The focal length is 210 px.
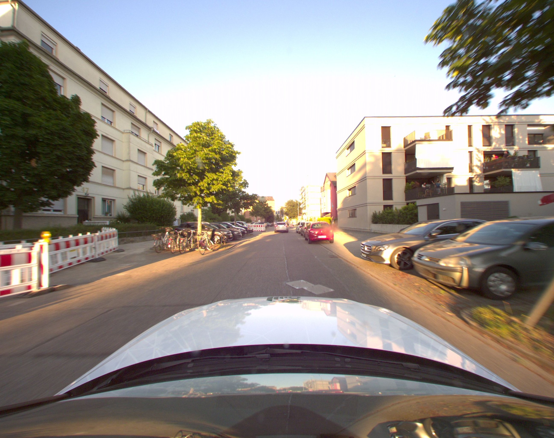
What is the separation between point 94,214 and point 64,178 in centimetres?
1001

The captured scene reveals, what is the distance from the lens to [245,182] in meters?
22.9

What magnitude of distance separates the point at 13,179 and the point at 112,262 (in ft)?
20.6

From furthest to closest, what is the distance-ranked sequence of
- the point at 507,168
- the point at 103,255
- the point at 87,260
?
the point at 507,168
the point at 103,255
the point at 87,260

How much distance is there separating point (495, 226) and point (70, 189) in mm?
17366

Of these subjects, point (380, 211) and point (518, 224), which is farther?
point (380, 211)

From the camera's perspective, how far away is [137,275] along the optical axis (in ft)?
21.6

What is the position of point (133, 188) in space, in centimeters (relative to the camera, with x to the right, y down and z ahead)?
(-1627, -324, 2292)

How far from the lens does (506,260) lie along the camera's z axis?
153 inches

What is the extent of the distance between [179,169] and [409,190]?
877 inches

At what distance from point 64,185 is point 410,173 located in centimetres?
2758

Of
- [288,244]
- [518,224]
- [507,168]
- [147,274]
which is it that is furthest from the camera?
[507,168]

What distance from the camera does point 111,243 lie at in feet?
35.0

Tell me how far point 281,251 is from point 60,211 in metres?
18.7

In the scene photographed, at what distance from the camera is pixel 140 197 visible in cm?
2098

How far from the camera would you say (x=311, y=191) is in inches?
2665

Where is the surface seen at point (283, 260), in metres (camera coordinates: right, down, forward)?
(0.11, 1.64, 8.09)

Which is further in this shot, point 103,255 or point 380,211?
point 380,211

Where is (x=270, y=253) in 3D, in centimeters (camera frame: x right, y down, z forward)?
(-51, 170, 999)

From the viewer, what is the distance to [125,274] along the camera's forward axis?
6.73 m

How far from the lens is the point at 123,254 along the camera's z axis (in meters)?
9.91

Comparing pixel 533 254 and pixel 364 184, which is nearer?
pixel 533 254

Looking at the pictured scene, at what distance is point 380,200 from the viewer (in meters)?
22.8
